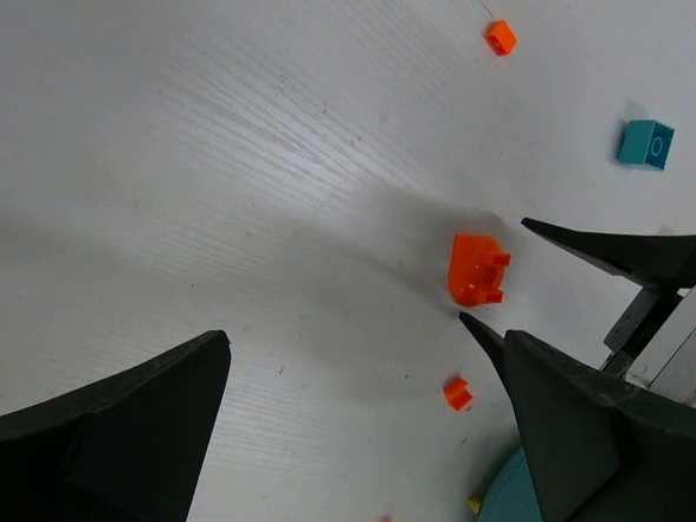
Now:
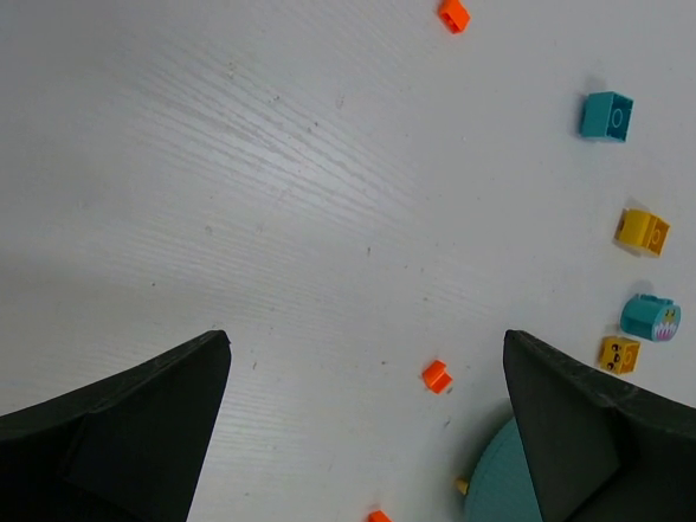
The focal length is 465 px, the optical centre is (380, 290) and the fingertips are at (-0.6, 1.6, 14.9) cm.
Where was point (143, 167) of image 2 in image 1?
[192, 172]
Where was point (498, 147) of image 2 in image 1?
[535, 169]
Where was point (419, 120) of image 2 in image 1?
[459, 138]
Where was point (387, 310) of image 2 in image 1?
[414, 324]
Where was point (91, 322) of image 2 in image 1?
[130, 318]
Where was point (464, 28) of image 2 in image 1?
[510, 51]
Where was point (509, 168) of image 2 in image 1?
[544, 190]
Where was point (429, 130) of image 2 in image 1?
[468, 149]
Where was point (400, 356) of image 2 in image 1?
[423, 371]
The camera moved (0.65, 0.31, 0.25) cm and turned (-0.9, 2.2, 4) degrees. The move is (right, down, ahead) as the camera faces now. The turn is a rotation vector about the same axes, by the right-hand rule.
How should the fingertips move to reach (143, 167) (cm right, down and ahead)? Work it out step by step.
Match in image 1: (192, 172)
Lens distortion: small
Corrected for the turn = (192, 172) rotated by (0.9, -2.2, -4) degrees = (162, 176)
Disparity in x = 162 - 143 = 19 px
Pixels from centre = 162 - 380 = -218 px
Depth = (focal length * move right - pixels from centre * move ahead) / disparity = (465 * 0.65 - (-218) * 0.25) / 19 = (302.25 - (-54.5)) / 19 = 356.75 / 19 = 18.8 cm
Right of the camera: about -9.8 cm
Down from the camera: about -5.0 cm
From the fingertips = (right, down, depth) - fingertips = (-9.8, -5.0, 18.8) - (-0.6, 1.6, 14.9) = (-9.2, -6.6, 3.9) cm
Between the fingers? no
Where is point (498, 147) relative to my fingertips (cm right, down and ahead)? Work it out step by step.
Match in image 1: (535, 169)
Lens distortion: small
Corrected for the turn = (535, 169) rotated by (0.9, -2.2, -4) degrees = (507, 153)
Disparity in x = 507 - 498 = 9 px, too small to triangulate
Depth by eye: about 30.4 cm
Right of the camera = (x - centre x) * depth / focal length = (498 - 380) * 30.4 / 465 = 7.7 cm
Down from the camera = (y - centre y) * depth / focal length = (147 - 290) * 30.4 / 465 = -9.3 cm
From the fingertips = (right, down, depth) - fingertips = (7.7, -9.3, 30.4) - (-0.6, 1.6, 14.9) = (8.3, -10.9, 15.5) cm
Between the fingers? no
